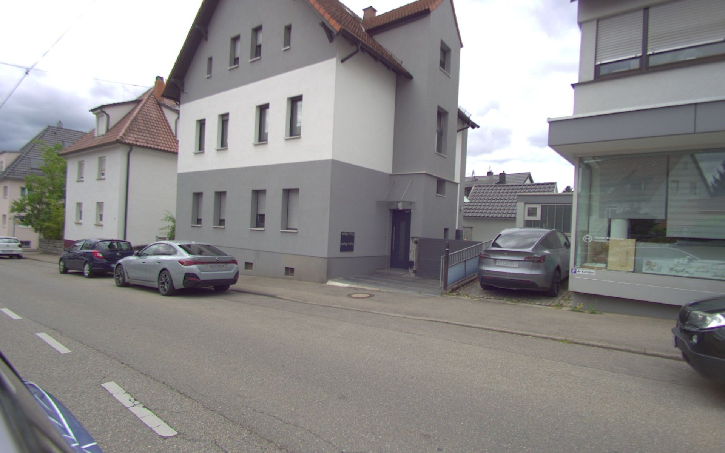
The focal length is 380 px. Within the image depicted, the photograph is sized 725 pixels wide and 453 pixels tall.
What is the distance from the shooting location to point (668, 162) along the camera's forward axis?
25.1 feet

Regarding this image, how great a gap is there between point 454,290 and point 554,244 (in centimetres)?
328

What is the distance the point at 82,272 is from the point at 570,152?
55.4 ft

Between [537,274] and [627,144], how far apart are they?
325cm

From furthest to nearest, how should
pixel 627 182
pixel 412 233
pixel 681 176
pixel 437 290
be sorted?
1. pixel 412 233
2. pixel 437 290
3. pixel 627 182
4. pixel 681 176

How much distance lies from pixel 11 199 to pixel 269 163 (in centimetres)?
4022

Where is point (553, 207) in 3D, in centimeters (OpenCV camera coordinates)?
(748, -67, 1433)

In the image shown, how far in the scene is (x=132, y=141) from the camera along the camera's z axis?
2304 centimetres

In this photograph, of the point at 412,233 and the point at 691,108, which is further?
the point at 412,233

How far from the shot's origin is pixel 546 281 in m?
8.97

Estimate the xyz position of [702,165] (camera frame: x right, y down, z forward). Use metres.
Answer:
(6.73, -1.13, 7.33)

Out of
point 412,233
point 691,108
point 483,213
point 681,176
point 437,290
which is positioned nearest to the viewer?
point 691,108

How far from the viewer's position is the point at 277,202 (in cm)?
1379

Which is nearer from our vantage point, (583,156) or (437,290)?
(583,156)

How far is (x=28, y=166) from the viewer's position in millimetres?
39904

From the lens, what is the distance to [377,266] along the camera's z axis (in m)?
14.6

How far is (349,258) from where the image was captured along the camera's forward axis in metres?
13.1

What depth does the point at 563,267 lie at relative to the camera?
33.1 feet

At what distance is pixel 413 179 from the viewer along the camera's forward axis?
1450 cm

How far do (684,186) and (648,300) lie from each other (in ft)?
7.58

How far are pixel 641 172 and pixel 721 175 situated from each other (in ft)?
4.01

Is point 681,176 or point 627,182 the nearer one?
point 681,176

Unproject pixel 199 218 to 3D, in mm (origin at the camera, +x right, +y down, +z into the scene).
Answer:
(-7323, -333, 17493)
